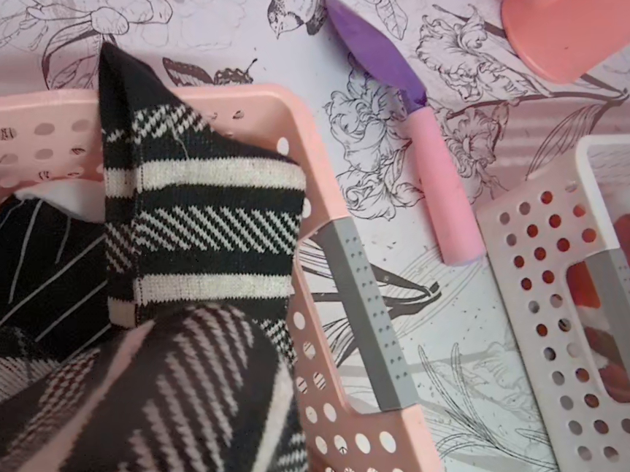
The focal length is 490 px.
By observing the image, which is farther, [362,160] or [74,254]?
[362,160]

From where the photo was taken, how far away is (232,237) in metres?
0.211

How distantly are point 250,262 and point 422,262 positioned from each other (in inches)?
6.89

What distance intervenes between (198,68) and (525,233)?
237 millimetres

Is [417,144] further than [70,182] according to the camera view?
Yes

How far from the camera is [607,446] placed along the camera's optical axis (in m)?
0.336

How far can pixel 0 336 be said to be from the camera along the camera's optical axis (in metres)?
0.167

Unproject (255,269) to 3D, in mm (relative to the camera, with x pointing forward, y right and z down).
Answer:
(220, -28, 14)

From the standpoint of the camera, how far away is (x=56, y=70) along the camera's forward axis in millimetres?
267

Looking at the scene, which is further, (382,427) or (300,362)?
(300,362)

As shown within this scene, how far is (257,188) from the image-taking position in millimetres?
208

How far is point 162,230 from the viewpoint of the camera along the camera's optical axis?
193 mm

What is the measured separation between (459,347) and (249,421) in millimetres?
286

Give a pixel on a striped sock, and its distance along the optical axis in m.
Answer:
[93,469], 0.070 m

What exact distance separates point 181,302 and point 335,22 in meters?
0.252

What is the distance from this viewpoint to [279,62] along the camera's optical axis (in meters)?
0.358

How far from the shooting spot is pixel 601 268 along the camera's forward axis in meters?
0.319

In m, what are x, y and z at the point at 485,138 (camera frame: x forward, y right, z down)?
(0.443, 0.126, -0.069)
